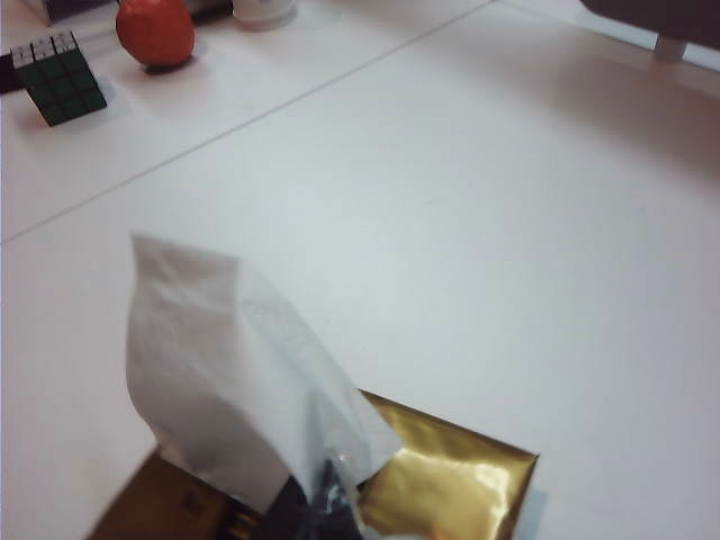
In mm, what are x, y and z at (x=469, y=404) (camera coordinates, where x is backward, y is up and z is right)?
(-257, -68, 52)

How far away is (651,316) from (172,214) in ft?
1.06

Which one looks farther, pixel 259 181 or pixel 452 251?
pixel 259 181

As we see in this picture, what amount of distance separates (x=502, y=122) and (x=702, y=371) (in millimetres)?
236

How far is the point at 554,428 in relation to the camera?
0.803 ft

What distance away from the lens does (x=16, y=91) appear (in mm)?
554

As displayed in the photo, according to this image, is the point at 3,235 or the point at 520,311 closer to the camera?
the point at 520,311

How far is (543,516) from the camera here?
220 mm

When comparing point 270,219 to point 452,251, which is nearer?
point 452,251

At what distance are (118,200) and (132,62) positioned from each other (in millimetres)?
249

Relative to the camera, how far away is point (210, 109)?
478mm

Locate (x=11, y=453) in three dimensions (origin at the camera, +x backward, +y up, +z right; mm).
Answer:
(-268, -97, -186)

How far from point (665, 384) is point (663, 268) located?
0.08m

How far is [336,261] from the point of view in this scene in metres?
0.33

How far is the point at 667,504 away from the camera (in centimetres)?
21.7

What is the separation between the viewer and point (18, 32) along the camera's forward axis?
0.68 metres

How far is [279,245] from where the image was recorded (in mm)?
348
